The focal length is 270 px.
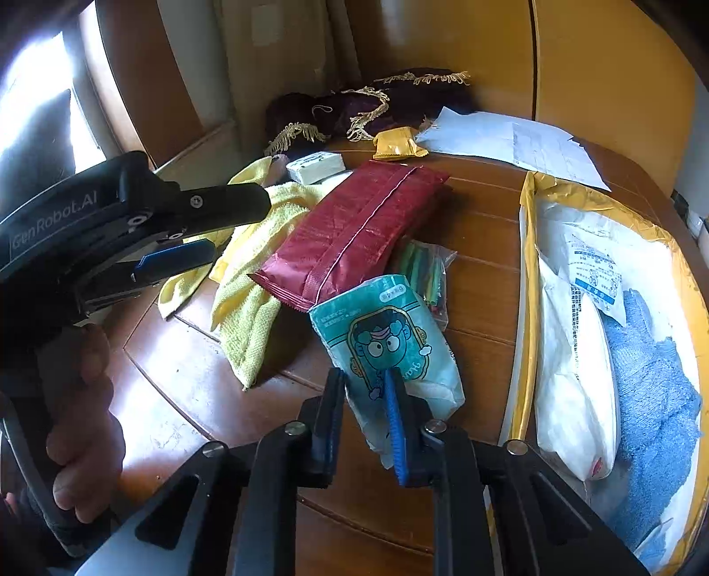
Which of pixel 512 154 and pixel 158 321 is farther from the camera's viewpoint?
pixel 512 154

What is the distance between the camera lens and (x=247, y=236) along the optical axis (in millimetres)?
189

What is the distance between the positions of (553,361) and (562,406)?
22mm

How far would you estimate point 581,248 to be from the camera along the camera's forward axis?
14.9 centimetres

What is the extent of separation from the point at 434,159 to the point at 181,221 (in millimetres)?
315

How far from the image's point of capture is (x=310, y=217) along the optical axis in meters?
0.19

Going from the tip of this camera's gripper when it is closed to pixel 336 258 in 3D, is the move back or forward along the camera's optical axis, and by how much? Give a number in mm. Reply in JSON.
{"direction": "forward", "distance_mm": 32}

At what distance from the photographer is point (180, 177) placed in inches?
11.94

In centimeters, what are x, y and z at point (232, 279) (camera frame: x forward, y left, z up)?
(17.6, 9.0, 1.7)

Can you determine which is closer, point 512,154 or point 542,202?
point 542,202

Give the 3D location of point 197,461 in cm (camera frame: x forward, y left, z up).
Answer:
(5.8, 4.6, -4.5)

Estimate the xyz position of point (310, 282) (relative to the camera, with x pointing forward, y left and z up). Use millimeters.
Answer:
(159, 29, 12)

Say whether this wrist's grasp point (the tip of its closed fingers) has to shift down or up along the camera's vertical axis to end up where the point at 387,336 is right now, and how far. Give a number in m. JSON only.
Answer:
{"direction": "up", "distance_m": 0.021}

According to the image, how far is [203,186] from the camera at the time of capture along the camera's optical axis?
362mm

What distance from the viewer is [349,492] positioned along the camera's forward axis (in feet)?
0.39

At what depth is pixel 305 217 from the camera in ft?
0.62

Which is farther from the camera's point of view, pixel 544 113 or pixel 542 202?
pixel 544 113

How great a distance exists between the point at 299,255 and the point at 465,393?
0.13m

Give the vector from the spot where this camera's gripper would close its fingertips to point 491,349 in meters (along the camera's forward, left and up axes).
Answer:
(0.022, -0.079, 0.009)

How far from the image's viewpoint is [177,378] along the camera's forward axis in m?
0.17

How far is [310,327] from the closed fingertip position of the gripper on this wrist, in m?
0.07

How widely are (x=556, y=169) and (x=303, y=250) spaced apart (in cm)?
35.0

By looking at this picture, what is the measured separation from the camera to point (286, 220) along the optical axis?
0.624 ft

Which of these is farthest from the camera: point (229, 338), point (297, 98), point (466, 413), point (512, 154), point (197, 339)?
point (297, 98)

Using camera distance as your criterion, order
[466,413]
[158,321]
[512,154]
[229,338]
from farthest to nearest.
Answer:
1. [512,154]
2. [158,321]
3. [229,338]
4. [466,413]

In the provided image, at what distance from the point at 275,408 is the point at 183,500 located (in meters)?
0.11

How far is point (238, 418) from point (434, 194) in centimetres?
21.7
